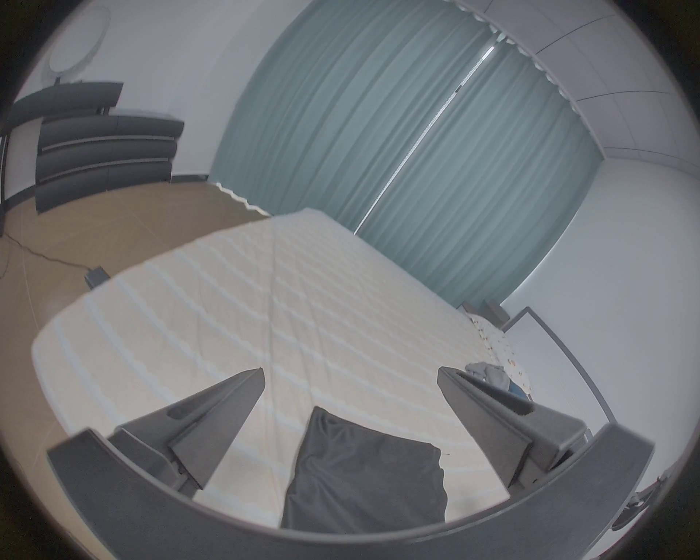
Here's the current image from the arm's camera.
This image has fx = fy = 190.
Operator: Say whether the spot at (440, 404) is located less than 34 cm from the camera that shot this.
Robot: No.
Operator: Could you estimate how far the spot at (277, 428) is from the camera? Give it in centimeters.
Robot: Approx. 23.6 cm.
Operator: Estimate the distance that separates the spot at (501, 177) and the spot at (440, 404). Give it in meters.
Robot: Approx. 1.753 m.
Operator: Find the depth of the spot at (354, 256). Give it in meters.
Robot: Approx. 0.992 m.
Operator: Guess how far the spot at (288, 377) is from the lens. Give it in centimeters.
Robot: Approx. 31.8 cm.
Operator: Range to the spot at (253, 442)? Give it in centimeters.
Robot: Approx. 19.9 cm.
